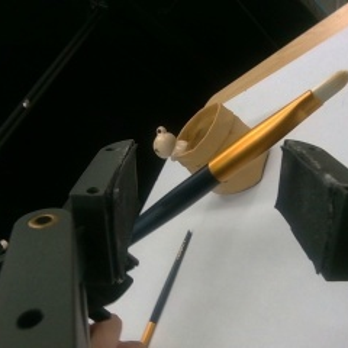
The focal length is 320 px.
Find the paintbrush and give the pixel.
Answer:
[221,168]

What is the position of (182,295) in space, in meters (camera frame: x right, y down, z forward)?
(0.009, 0.122, 0.318)

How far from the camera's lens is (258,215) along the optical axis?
28.7cm

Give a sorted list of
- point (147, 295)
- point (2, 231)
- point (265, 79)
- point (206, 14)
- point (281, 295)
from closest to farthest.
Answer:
point (281, 295) → point (147, 295) → point (265, 79) → point (2, 231) → point (206, 14)

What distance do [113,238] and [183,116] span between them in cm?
126.0

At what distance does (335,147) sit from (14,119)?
1063 mm

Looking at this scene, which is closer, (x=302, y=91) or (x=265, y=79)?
(x=302, y=91)

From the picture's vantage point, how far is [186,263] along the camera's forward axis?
1.134ft

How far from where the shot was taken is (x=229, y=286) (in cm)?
26.5

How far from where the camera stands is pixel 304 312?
0.636 ft

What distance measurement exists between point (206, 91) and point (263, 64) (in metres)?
0.803

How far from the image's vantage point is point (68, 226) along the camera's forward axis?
73 millimetres

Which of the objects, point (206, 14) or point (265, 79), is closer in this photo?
point (265, 79)

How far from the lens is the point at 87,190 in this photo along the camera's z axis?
8.1cm

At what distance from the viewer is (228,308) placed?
0.253 meters

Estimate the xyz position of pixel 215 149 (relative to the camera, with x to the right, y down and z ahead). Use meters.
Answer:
(0.039, -0.022, 0.296)

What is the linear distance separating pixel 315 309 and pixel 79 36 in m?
1.190

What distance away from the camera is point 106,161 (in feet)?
0.315
